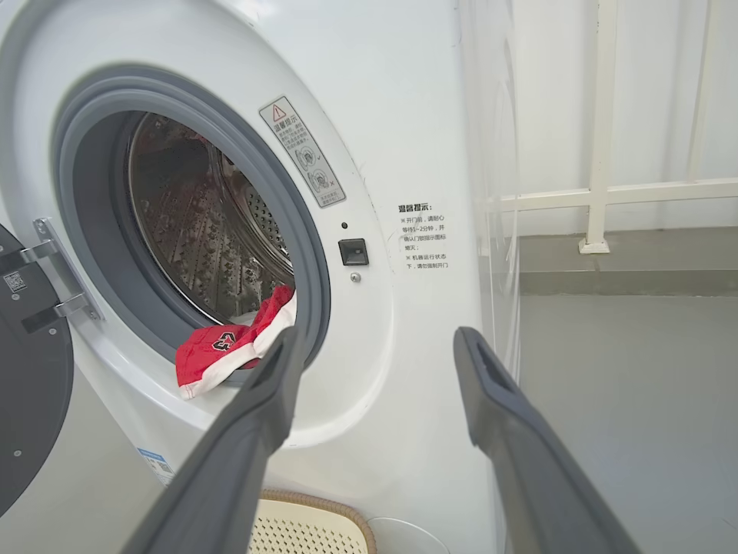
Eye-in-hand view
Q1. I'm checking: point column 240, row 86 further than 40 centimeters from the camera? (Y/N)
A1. N

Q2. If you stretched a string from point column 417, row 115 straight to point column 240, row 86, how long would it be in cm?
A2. around 12.8 centimeters

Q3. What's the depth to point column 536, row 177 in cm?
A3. around 92.8 centimeters

